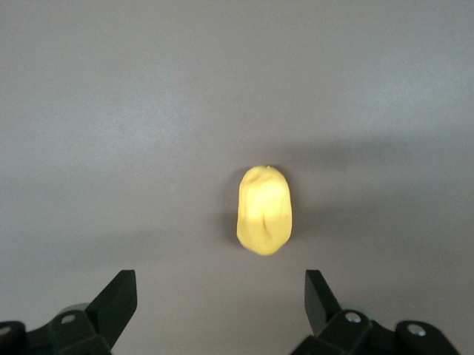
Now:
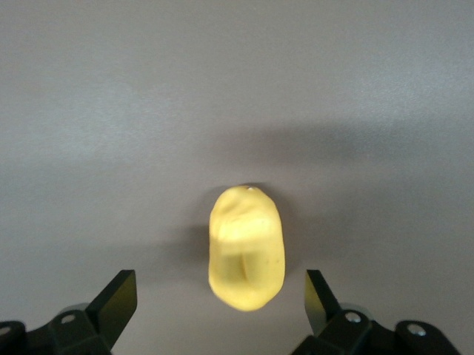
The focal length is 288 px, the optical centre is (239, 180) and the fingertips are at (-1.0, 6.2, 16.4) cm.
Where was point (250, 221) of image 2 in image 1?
[268, 188]
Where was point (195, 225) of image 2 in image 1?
[227, 197]
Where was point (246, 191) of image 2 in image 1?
[266, 168]
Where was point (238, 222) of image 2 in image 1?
[260, 188]
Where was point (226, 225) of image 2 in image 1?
[251, 191]
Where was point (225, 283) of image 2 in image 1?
[249, 233]
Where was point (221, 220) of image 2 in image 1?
[247, 187]
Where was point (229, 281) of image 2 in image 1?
[252, 231]
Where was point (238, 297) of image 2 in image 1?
[258, 242]
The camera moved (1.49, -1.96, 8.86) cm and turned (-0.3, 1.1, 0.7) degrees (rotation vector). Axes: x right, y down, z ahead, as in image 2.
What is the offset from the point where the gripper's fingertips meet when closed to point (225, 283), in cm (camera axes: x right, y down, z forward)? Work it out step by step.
In image 1: (249, 233)
Lens distortion: small
Corrected for the turn = (249, 233) rotated by (0.3, -1.1, -0.7) degrees = (244, 231)
Shift in y = 231 - 283 = -52 px
Pixels from centre = 231 - 180 = 51 px
Depth = (focal length × move down - pixels from centre × move ahead) / shift = (288 × (-1.96) - 51 × 8.86) / (-52) = (-564.48 - 451.86) / (-52) = -1016.34 / (-52) = 19.5 cm
Right of the camera = (x - centre x) × depth / focal length = (225 - 239) × 19.5 / 288 = -0.9 cm
Down from the camera = (y - centre y) × depth / focal length = (283 - 180) × 19.5 / 288 = 7.0 cm
Offset = (right, down, depth) - fingertips = (-0.9, 7.0, 19.5) - (-1.0, 6.2, 16.4) = (0.1, 0.8, 3.1) cm
Between the fingers? no
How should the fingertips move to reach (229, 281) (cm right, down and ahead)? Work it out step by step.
In image 1: (252, 231)
Lens distortion: small
Corrected for the turn = (252, 231) rotated by (0.3, -1.1, -0.7) degrees = (247, 229)
Shift in y = 229 - 281 = -52 px
Pixels from centre = 229 - 180 = 49 px
Depth = (focal length × move down - pixels from centre × move ahead) / shift = (288 × (-1.96) - 49 × 8.86) / (-52) = (-564.48 - 434.14) / (-52) = -998.62 / (-52) = 19.2 cm
Right of the camera = (x - centre x) × depth / focal length = (229 - 239) × 19.2 / 288 = -0.7 cm
Down from the camera = (y - centre y) × depth / focal length = (281 - 180) × 19.2 / 288 = 6.7 cm
Offset = (right, down, depth) - fingertips = (-0.7, 6.7, 19.2) - (-1.0, 6.2, 16.4) = (0.3, 0.5, 2.8) cm
Between the fingers? no
